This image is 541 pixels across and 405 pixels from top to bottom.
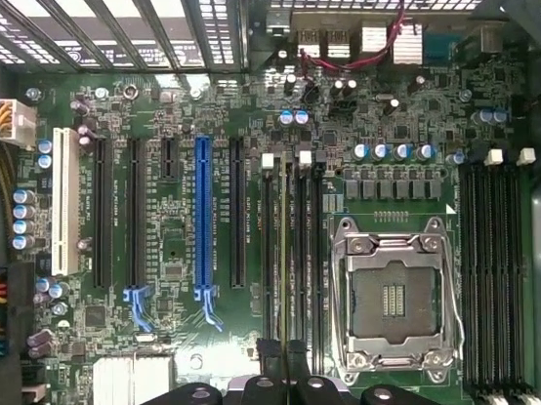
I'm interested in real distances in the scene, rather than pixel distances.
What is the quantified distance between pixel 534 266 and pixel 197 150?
0.753 feet

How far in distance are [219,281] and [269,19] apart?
15.9 cm

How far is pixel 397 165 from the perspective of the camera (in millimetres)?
249

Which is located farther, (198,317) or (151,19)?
(198,317)

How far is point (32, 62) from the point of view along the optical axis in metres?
0.227

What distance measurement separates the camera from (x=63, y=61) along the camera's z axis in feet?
0.749

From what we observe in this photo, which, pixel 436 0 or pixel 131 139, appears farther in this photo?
pixel 131 139

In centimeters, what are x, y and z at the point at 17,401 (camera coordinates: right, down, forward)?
(-13.9, 10.9, 20.4)

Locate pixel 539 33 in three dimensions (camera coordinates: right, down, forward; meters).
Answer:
(0.139, -0.087, 0.201)

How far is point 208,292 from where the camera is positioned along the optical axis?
0.226 m

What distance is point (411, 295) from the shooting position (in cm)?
24.2

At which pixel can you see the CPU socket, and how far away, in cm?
(396, 298), 24.2 cm

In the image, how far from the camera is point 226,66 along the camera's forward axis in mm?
239

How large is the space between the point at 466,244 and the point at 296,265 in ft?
0.356

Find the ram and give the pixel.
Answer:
(283,255)

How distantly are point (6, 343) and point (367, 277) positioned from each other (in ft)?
0.701

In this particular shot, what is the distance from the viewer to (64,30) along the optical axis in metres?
0.193

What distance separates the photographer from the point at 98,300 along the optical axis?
0.236 metres
